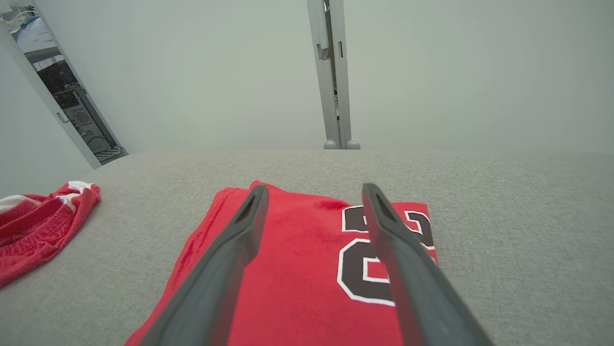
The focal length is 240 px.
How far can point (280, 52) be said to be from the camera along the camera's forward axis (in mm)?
619

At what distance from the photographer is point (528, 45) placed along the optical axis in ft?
1.50

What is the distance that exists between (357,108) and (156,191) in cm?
50.7

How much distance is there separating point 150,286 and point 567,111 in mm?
820

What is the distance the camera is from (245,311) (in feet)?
0.52

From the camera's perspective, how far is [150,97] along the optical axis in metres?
0.85

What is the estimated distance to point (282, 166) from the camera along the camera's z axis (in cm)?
37.7

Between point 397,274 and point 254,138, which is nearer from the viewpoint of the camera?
point 397,274

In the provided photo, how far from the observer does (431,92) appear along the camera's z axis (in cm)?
56.4

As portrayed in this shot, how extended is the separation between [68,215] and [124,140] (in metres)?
0.89

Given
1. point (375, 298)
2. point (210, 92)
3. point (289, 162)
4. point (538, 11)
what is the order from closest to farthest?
point (375, 298) < point (289, 162) < point (538, 11) < point (210, 92)

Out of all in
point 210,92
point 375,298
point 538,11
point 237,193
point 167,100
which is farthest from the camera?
point 167,100

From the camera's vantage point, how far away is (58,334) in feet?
0.67

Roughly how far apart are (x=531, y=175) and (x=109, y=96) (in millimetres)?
1273

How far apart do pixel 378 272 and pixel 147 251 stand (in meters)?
0.26

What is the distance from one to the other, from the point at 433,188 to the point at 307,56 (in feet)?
1.57

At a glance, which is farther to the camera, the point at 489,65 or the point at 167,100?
the point at 167,100

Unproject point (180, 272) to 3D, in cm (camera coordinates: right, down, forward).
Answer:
(-10.6, 8.5, 19.5)

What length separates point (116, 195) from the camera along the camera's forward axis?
38.9 centimetres

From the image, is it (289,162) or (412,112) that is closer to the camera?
(289,162)

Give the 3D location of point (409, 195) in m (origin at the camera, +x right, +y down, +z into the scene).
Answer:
(0.120, 0.028, 0.273)

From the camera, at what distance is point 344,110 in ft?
2.16

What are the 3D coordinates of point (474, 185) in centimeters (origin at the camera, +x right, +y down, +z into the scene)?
(19.8, 1.6, 27.5)
